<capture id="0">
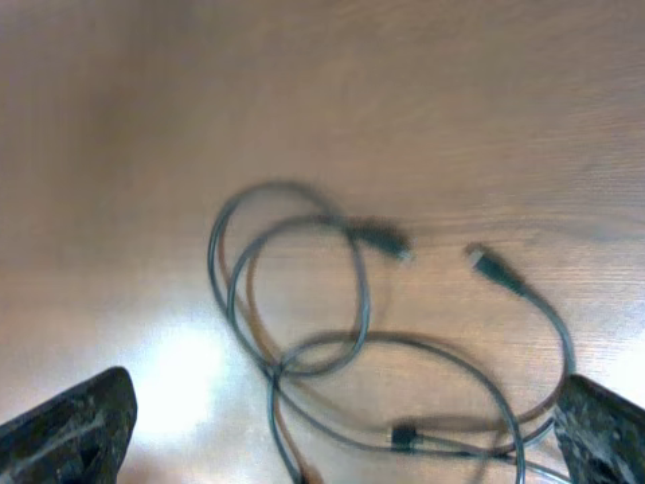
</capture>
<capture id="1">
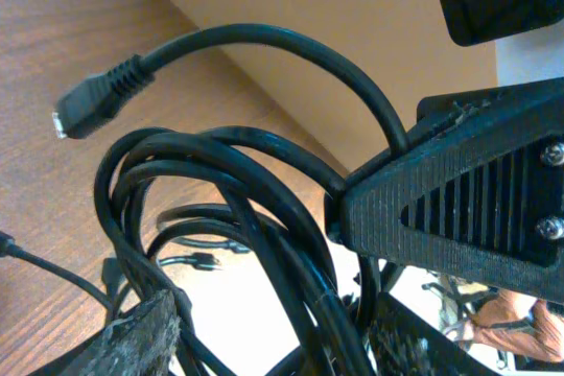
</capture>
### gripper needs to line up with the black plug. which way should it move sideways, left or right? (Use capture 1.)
Left

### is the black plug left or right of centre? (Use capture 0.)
Right

